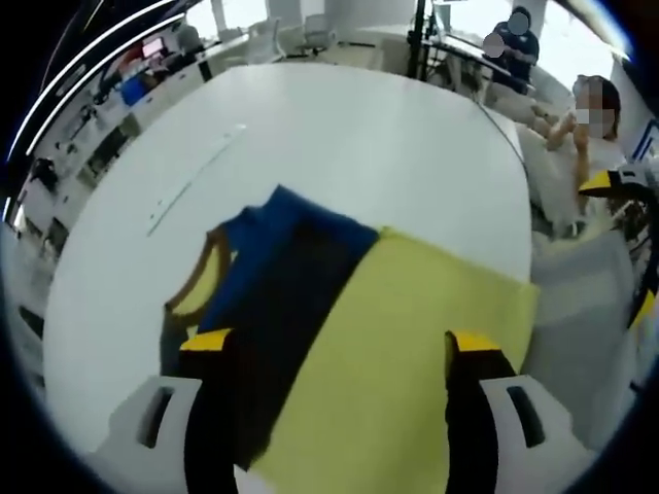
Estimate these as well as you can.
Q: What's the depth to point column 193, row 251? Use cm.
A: 25.9 centimetres.
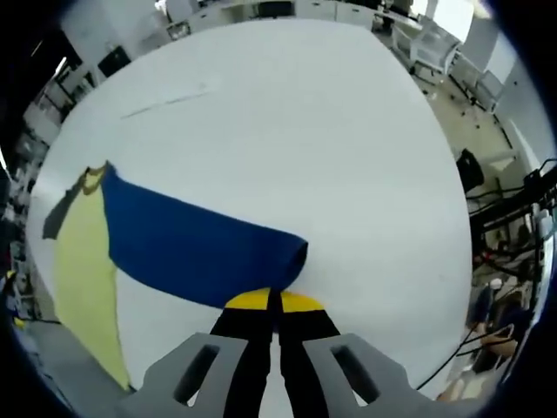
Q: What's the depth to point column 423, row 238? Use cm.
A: 17.2 centimetres.
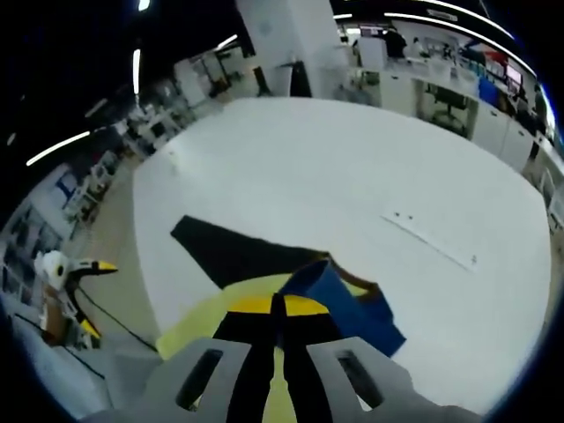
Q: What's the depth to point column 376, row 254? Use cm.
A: 32.7 centimetres.
